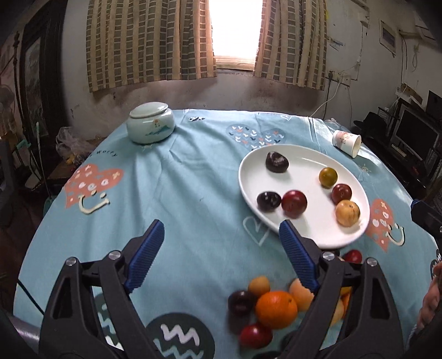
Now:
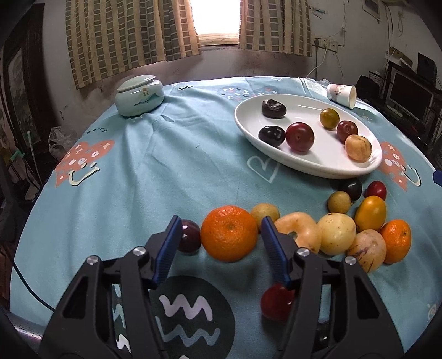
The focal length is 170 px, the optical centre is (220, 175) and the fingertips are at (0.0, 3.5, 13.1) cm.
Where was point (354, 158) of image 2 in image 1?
[341, 223]
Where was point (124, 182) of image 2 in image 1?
[132, 225]
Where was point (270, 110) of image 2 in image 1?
[273, 165]
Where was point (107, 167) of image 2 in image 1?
[117, 202]
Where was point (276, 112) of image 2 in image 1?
[279, 167]
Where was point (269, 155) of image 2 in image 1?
[263, 221]
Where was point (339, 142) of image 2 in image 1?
[332, 203]
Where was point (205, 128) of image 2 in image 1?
[210, 177]
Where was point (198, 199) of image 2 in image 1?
[198, 253]
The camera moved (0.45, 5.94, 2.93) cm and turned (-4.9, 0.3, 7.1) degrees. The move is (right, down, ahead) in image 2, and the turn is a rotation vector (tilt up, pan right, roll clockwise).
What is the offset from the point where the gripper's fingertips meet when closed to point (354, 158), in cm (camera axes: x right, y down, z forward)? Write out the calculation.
In image 1: (341, 223)
Lens distortion: too large to triangulate
Estimated depth ≈ 19.2 cm
Right of the camera ≈ 19.6 cm
Down from the camera ≈ -2.4 cm
From the fingertips = (right, down, depth) - fingertips = (19.6, -2.4, 19.2) - (0.0, 3.5, 13.1) = (19.6, -5.9, 6.1) cm
Would closing now pinch that exact spot? no
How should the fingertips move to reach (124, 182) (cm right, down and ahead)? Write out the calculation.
In image 1: (132, 225)
Lens distortion: too large to triangulate
Estimated depth ≈ 19.8 cm
Right of the camera ≈ -12.7 cm
Down from the camera ≈ 1.0 cm
From the fingertips = (right, down, depth) - fingertips = (-12.7, 1.0, 19.8) - (0.0, 3.5, 13.1) = (-12.7, -2.5, 6.7) cm
Would closing now pinch that exact spot? no
